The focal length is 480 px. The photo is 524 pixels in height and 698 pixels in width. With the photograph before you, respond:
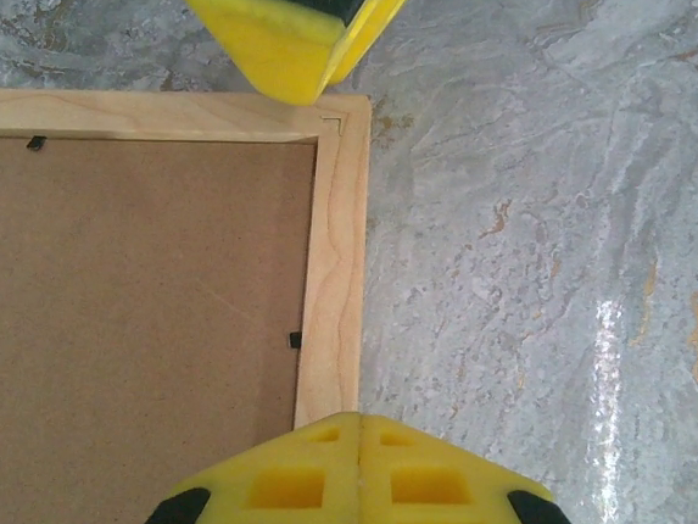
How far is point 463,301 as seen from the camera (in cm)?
14.0

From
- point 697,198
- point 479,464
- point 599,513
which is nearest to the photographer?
point 479,464

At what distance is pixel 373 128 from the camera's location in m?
0.16

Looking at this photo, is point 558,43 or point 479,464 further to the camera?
point 558,43

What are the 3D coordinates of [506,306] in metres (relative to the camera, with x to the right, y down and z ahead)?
(0.046, 0.013, 0.139)

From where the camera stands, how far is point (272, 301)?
133 mm

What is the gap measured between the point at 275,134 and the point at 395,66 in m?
0.05

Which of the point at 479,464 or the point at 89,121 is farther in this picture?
the point at 89,121

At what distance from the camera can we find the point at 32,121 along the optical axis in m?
0.15

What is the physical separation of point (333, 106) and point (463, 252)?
6.0cm

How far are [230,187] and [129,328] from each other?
0.162ft

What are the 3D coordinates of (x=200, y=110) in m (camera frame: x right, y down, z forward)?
(-0.046, -0.047, 0.148)

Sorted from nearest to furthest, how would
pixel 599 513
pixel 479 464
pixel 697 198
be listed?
1. pixel 479 464
2. pixel 599 513
3. pixel 697 198

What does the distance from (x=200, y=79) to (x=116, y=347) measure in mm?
97

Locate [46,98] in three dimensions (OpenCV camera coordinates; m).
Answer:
(-0.097, -0.052, 0.152)

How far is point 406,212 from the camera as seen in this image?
0.15 meters

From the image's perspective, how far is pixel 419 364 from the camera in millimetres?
135

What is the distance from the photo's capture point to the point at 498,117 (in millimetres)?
159

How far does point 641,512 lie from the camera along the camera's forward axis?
12.1cm

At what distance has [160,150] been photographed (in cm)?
14.8

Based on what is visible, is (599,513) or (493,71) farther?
(493,71)

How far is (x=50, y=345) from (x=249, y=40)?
0.10 metres

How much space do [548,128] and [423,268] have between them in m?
0.07
